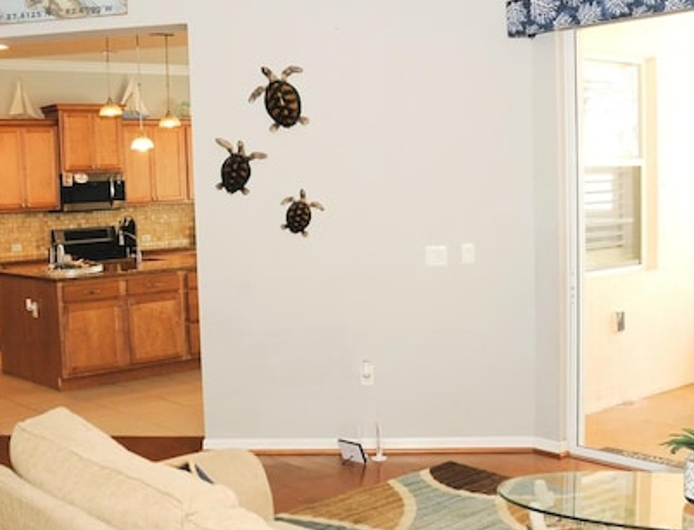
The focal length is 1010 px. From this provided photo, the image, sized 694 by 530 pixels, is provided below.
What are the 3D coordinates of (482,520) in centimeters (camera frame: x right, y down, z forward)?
(60, 114, 447)

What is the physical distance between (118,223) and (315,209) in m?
5.44

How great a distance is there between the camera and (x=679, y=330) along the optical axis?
551 centimetres

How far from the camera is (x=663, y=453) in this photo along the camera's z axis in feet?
17.4

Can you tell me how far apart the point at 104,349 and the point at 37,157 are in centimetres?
298

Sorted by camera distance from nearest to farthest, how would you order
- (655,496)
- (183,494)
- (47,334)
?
(183,494)
(655,496)
(47,334)

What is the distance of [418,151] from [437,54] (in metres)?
0.53

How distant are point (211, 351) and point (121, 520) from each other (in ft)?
11.7

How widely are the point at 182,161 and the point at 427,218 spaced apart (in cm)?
579

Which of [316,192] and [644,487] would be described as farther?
[316,192]

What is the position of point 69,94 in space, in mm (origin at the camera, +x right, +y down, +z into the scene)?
(-2856, -1761, 10421)

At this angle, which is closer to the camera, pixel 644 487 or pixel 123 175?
pixel 644 487

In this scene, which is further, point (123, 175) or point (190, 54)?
point (123, 175)

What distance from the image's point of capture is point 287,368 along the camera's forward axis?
226 inches

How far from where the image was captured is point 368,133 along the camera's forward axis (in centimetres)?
558

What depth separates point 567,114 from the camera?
17.8ft

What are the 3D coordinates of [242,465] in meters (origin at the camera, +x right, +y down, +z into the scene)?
(-0.35, 0.66, 3.33)

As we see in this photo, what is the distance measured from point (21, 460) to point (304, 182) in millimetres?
3202

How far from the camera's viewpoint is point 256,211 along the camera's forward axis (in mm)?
5691

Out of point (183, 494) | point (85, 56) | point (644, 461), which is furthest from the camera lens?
point (85, 56)

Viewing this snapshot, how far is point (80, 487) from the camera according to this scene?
242 centimetres

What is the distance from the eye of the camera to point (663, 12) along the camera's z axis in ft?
15.6

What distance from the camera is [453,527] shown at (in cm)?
441
